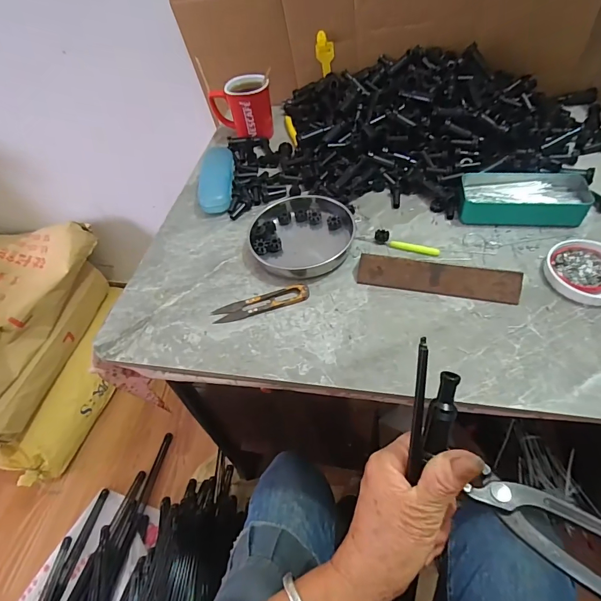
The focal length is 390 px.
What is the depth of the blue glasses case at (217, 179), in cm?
62.8
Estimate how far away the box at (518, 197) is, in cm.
52.6
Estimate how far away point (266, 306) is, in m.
0.463
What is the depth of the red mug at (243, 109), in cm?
69.3
